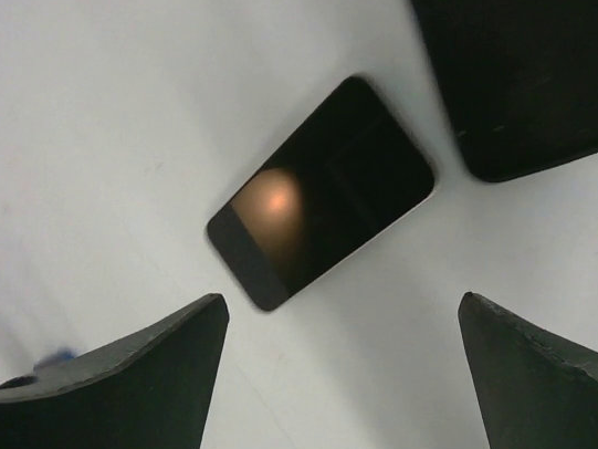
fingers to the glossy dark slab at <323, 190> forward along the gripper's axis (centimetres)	9
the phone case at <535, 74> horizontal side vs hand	right
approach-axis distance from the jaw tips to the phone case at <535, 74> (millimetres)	88
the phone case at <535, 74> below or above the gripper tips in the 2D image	above
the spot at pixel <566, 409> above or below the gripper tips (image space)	below
